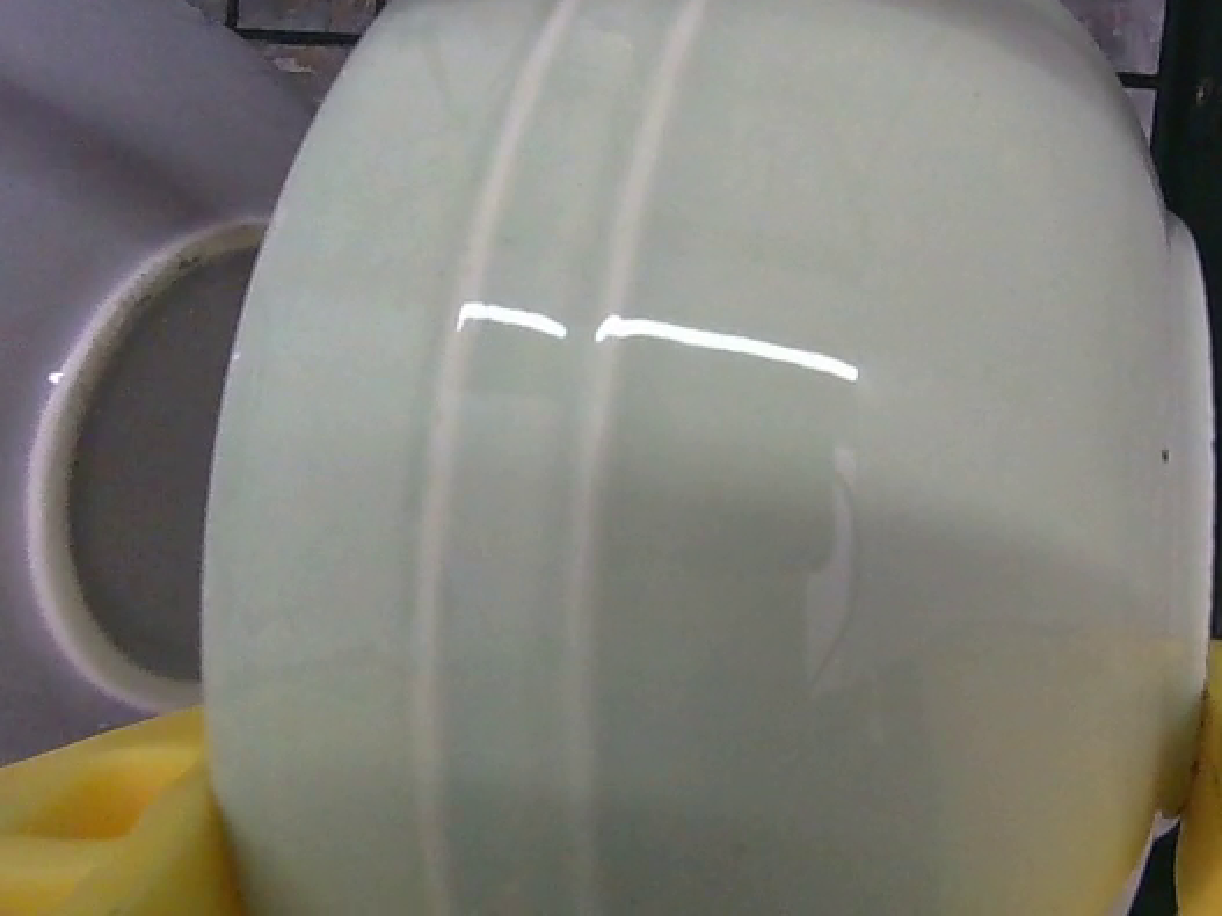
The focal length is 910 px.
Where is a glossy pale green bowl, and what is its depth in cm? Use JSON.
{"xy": [696, 383], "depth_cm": 6.3}
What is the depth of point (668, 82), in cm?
6.8
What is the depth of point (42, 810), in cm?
6.4
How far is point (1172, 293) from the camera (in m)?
0.08
